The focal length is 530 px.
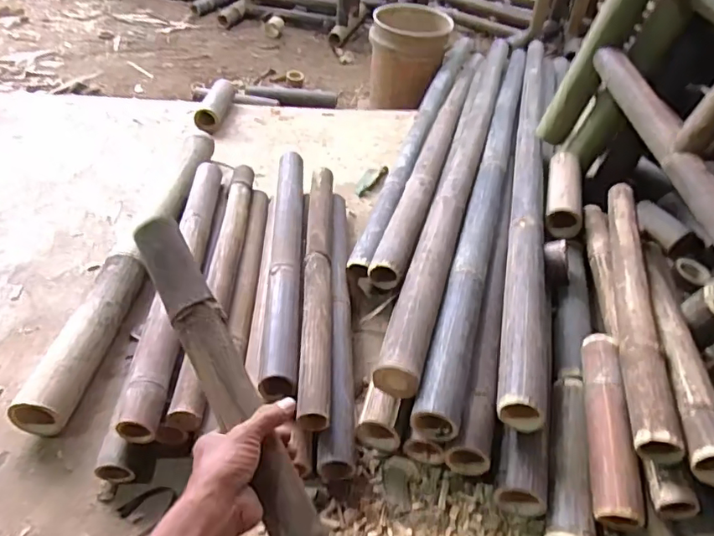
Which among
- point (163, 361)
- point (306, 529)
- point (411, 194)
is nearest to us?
point (306, 529)

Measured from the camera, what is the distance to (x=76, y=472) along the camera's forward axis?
2.417ft

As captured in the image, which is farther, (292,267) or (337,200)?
(337,200)

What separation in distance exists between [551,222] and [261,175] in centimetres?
70.5

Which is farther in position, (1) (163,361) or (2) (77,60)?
(2) (77,60)

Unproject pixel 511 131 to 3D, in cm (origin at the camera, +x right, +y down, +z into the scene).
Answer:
(39.1, -34.7, 135.2)

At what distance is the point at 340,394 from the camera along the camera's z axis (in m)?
0.782

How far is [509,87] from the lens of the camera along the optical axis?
159.9cm

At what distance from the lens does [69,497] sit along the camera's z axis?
2.343 feet

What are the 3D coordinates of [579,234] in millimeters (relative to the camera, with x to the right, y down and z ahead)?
(454, -69, 1090)

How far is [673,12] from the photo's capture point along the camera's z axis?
1022mm

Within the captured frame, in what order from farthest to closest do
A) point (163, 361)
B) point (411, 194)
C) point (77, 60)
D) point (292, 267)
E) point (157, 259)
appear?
1. point (77, 60)
2. point (411, 194)
3. point (292, 267)
4. point (163, 361)
5. point (157, 259)

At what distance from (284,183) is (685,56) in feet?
2.878

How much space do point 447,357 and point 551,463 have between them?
200mm

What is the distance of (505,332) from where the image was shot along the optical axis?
0.802 meters

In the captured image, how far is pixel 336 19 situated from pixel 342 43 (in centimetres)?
14.3

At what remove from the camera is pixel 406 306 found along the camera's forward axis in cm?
79.6

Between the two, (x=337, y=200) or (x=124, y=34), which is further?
(x=124, y=34)

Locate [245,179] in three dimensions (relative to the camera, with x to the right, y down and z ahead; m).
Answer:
(-0.244, -0.193, 1.167)

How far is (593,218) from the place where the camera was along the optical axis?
3.538 ft

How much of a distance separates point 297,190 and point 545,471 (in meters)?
0.714

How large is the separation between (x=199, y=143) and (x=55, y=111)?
1.982 feet

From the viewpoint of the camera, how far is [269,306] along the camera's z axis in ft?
2.851
